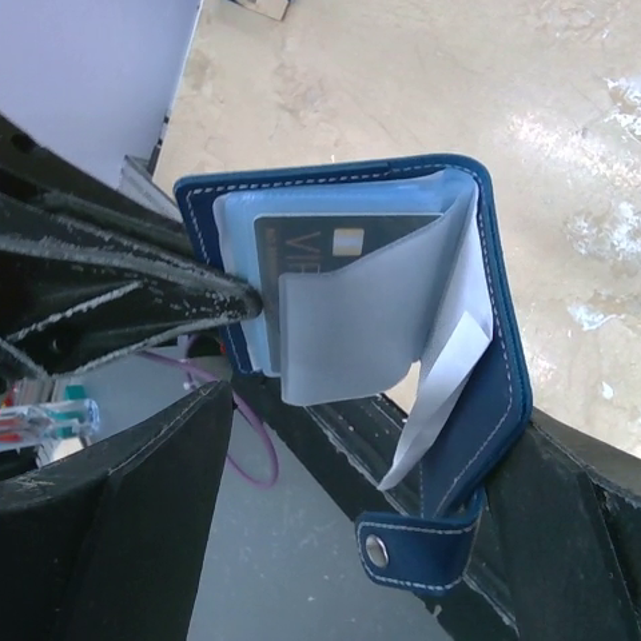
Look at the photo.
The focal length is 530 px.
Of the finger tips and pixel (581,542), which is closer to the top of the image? the finger tips
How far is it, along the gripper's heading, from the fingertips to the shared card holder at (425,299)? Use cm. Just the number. 2.9
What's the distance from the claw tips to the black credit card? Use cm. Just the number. 4.4
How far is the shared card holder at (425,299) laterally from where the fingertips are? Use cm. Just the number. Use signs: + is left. -2.3
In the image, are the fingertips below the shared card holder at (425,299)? yes
